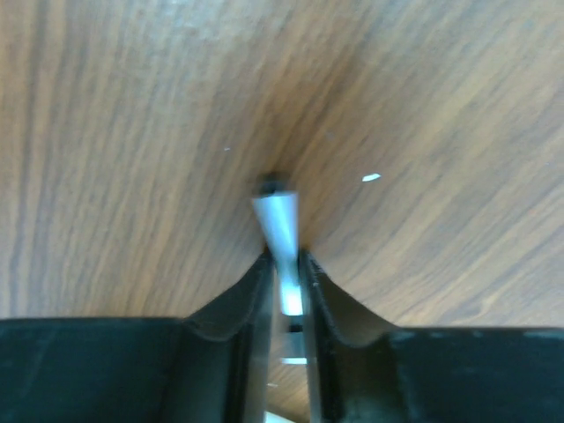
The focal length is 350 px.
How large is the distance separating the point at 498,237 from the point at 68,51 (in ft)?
0.54

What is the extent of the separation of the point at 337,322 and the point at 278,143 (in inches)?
2.53

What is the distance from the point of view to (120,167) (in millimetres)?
123

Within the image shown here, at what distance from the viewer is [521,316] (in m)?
0.17

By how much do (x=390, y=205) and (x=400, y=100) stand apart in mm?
40

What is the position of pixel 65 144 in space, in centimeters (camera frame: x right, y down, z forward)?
(-7.7, -2.5, 11.8)

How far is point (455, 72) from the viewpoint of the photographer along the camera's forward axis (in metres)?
0.10

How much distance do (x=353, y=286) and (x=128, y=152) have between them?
0.360 ft

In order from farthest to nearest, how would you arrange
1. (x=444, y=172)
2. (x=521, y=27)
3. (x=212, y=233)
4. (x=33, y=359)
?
(x=212, y=233) → (x=444, y=172) → (x=521, y=27) → (x=33, y=359)

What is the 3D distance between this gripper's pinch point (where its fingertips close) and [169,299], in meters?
0.06

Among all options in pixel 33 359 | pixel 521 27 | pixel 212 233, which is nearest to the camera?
pixel 33 359

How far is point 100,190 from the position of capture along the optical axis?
129mm

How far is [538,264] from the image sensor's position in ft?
0.49

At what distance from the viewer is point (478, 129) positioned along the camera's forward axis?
111mm

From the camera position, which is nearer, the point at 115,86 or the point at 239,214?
the point at 115,86

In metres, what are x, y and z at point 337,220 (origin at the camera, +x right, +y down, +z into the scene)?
(0.019, 0.001, 0.136)

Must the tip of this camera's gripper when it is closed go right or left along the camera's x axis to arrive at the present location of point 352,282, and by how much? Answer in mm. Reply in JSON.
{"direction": "right", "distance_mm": 31}

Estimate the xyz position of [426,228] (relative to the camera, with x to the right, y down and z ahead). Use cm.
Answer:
(5.5, 0.5, 13.8)

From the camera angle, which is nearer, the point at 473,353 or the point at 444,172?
the point at 473,353

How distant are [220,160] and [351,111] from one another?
0.05m

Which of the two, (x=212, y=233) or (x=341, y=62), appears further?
(x=212, y=233)

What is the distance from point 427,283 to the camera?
0.16m

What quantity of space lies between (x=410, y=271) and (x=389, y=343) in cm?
12.9

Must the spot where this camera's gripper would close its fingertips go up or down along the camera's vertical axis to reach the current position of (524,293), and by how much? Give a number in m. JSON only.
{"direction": "down", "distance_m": 0.018}

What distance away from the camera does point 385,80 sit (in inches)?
4.02

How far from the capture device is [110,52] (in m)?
0.10

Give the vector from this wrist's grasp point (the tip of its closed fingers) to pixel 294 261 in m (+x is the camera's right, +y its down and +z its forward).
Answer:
(0.004, 0.000, -0.008)
